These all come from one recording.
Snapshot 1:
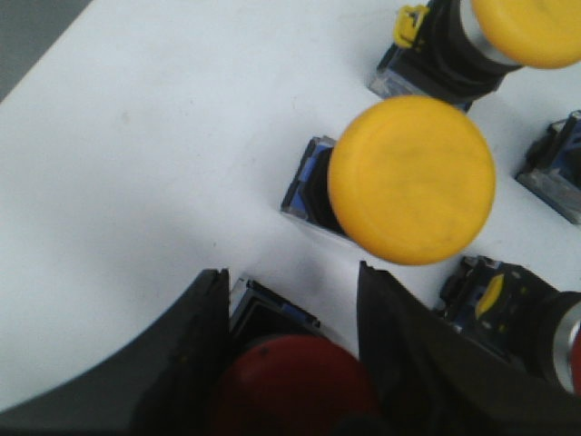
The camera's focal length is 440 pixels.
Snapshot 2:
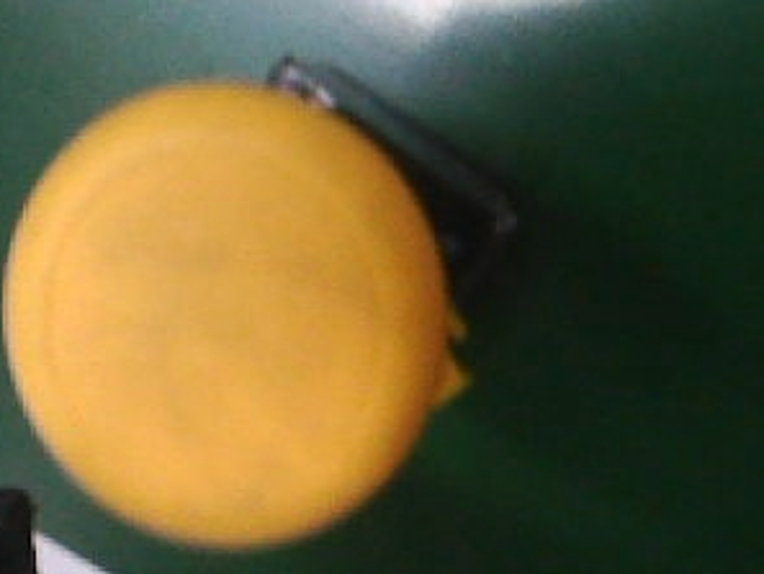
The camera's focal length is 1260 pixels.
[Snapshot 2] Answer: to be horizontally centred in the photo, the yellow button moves right.
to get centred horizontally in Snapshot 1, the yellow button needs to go left.
